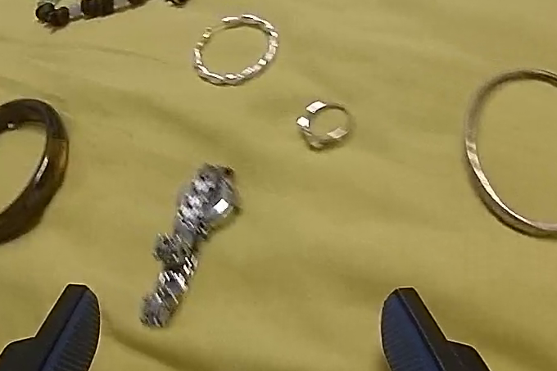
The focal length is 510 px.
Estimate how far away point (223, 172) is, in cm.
18.3
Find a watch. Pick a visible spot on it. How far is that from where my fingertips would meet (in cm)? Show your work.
Where the fingertips would meet: at (243, 302), depth ≈ 12.9 cm
Watch: at (192, 231), depth ≈ 17.2 cm
Ahead = object depth - fingertip depth = 17.2 - 12.9 = 4.3 cm
Right of the fingertips ≈ -1.7 cm
Down from the fingertips ≈ -1.3 cm
Total distance = √(ahead² + right² + down²) = √(4.3² + (-1.7)² + (-1.3)²) = 4.8 cm
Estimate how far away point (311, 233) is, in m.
0.160
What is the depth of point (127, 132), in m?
0.208
